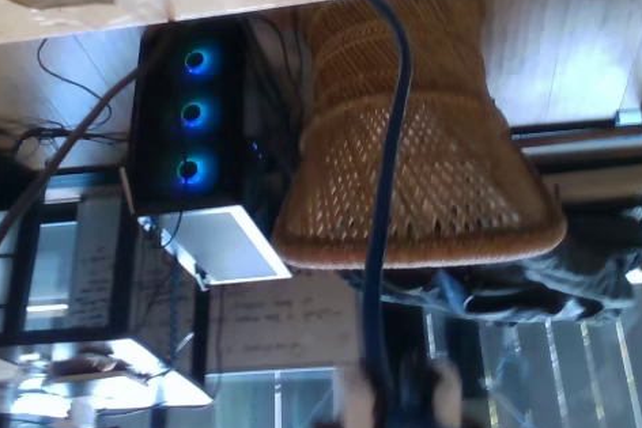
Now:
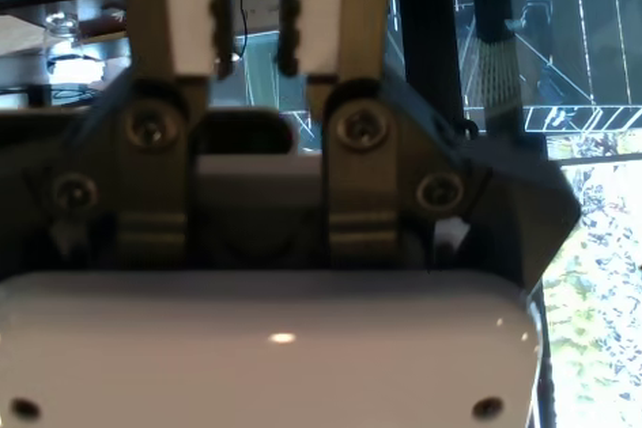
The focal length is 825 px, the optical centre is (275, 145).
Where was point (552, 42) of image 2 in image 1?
[528, 399]
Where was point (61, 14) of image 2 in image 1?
[36, 355]
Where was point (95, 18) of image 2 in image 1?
[69, 359]
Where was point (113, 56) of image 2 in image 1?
[81, 394]
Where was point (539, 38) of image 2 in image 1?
[514, 394]
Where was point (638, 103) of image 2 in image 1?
out of view
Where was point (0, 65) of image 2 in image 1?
out of view
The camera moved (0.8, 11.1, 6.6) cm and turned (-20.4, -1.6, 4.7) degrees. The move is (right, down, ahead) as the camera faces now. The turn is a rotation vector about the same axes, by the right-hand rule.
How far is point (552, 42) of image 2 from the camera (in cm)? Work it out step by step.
Match in image 1: (528, 399)
Lens distortion: small
Corrected for the turn = (528, 399) rotated by (20.4, 1.6, -4.7) degrees = (551, 77)
Disparity in y = 77 − 42 = 35 px
Pixels from centre = 77 − 145 = -68 px
Depth = (focal length × move down − pixels from centre × move ahead) / disparity = (825 × 11.1 − (-68) × 6.6) / 35 = (9157.5 − (-448.8)) / 35 = 9606.3 / 35 = 274.5 cm
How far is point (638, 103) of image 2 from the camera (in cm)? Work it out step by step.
Match in image 1: out of view, so can't triangulate
Depth by eye ≈ 275.4 cm
